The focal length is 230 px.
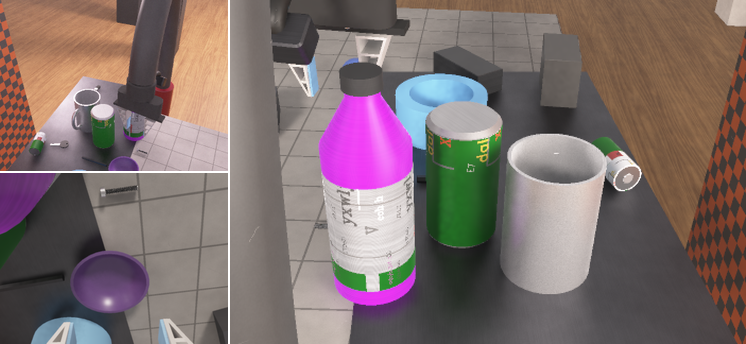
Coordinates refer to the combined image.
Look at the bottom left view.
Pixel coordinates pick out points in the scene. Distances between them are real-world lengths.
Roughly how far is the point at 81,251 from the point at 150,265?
7.6 cm

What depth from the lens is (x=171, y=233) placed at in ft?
0.750

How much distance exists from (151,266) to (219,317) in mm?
110

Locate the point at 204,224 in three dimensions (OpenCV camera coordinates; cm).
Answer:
(8.8, -3.3, 22.4)

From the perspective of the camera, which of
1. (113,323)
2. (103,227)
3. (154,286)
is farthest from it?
(113,323)

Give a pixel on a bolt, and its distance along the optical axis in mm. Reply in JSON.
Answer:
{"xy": [116, 190], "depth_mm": 198}

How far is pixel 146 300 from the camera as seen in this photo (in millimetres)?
277

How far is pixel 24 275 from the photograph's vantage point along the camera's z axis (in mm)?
253

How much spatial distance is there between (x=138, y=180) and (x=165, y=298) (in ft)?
0.473

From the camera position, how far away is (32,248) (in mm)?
234

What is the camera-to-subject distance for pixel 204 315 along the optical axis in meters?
0.293

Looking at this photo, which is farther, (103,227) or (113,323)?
(113,323)

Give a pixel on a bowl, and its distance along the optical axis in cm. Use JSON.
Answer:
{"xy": [109, 281], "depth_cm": 25.4}

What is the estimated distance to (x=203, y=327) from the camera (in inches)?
11.99

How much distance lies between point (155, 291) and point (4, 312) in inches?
7.39

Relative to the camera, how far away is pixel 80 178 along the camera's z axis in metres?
0.197

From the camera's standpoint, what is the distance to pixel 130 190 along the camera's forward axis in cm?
19.8

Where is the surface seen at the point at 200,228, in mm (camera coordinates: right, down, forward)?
(85, -30, 226)
